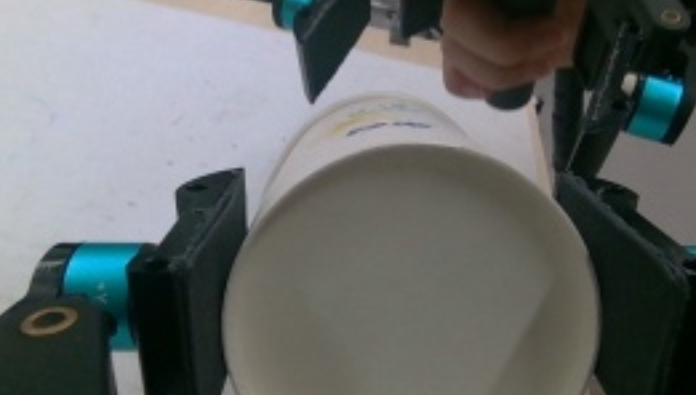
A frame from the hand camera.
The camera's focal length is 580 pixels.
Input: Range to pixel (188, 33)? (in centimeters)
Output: 48.3 centimeters.
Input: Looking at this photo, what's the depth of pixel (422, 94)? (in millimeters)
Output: 462 millimeters.
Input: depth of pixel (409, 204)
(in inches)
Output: 3.0 inches.
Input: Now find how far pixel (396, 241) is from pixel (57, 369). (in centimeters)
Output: 4.1 centimeters.
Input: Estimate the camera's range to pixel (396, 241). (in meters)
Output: 0.076 meters.
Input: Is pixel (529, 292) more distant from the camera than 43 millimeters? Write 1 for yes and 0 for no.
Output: 1
